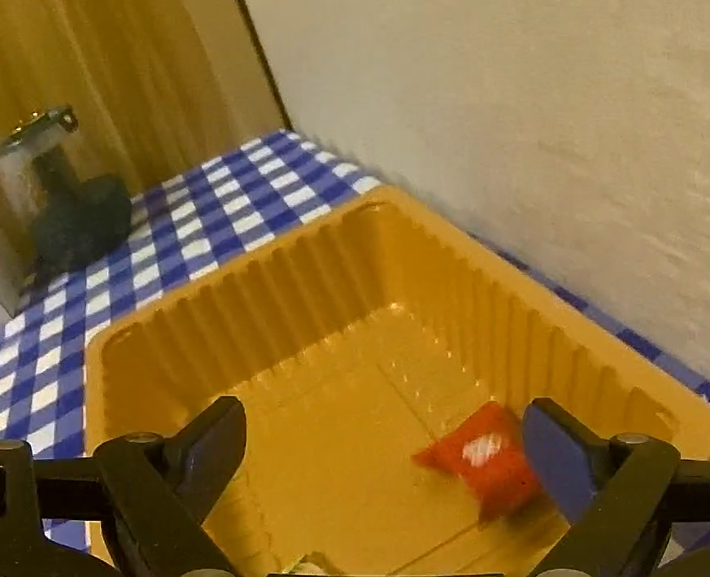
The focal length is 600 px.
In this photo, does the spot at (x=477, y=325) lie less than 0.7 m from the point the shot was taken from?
yep
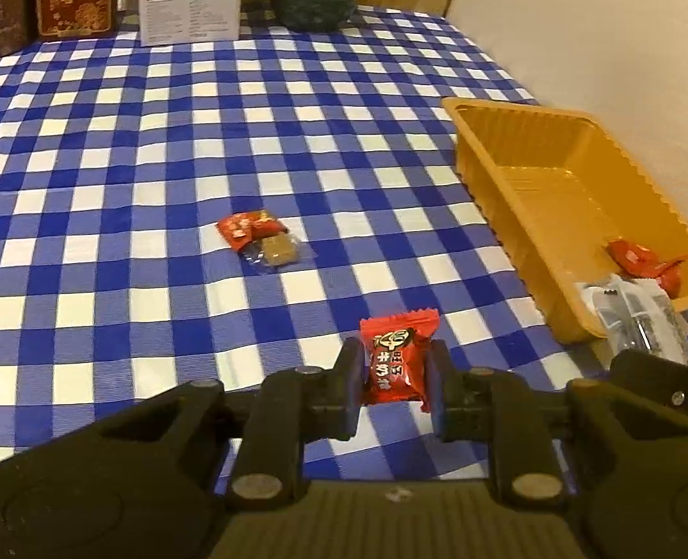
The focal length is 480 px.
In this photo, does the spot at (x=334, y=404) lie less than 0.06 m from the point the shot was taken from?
nope
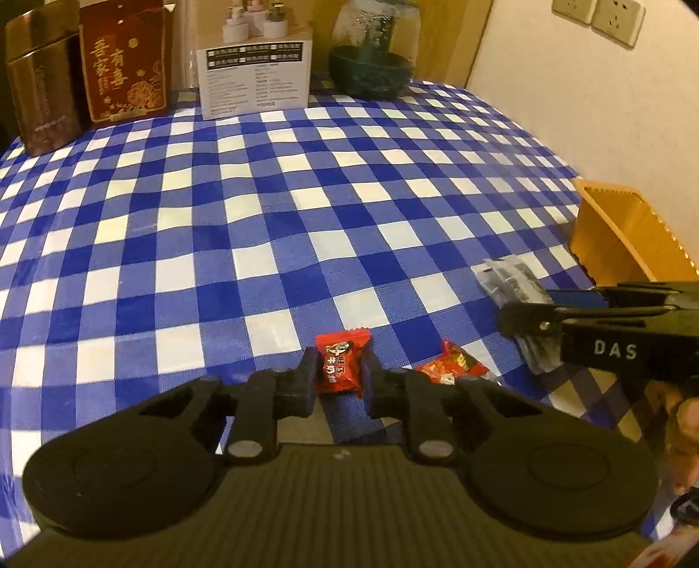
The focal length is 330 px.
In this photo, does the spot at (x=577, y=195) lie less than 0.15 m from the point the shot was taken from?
nope
